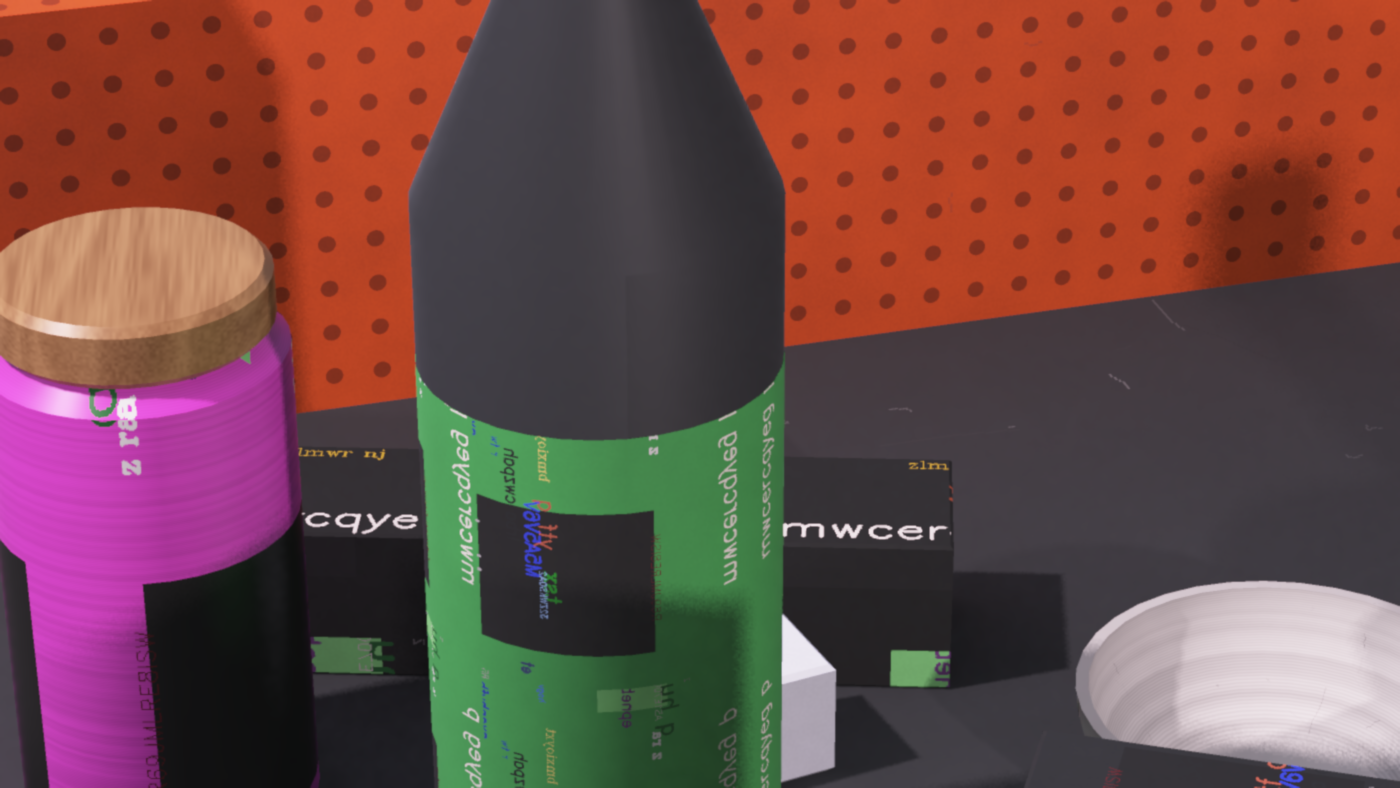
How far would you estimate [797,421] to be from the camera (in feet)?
3.38

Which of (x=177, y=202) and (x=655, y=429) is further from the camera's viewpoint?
(x=177, y=202)

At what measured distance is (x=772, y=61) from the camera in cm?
102.6

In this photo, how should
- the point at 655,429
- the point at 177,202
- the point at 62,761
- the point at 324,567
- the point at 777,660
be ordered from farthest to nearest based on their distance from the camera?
the point at 177,202 > the point at 324,567 > the point at 62,761 > the point at 777,660 > the point at 655,429

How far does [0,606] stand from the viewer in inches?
37.09

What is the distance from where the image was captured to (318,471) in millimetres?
920

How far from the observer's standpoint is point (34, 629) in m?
0.81

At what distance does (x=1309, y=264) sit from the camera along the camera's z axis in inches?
43.71

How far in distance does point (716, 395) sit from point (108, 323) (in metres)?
0.14

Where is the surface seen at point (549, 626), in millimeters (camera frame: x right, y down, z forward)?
(-31, 47, 731)

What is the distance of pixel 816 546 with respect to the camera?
34.95 inches

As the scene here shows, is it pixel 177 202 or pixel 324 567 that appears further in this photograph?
pixel 177 202

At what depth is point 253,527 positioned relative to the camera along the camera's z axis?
0.80 metres

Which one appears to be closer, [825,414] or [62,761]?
[62,761]

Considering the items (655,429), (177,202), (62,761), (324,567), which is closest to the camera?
(655,429)

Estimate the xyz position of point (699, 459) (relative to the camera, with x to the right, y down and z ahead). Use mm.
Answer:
(0, 13, 718)

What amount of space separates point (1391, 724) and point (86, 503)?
12.49 inches

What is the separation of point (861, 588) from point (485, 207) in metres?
0.23

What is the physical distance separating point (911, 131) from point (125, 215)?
304mm

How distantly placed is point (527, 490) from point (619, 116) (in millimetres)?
80

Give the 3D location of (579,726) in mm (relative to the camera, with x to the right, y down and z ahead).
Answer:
(-25, 68, 742)

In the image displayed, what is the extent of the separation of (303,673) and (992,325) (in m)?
0.32

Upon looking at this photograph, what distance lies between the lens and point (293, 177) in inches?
39.40
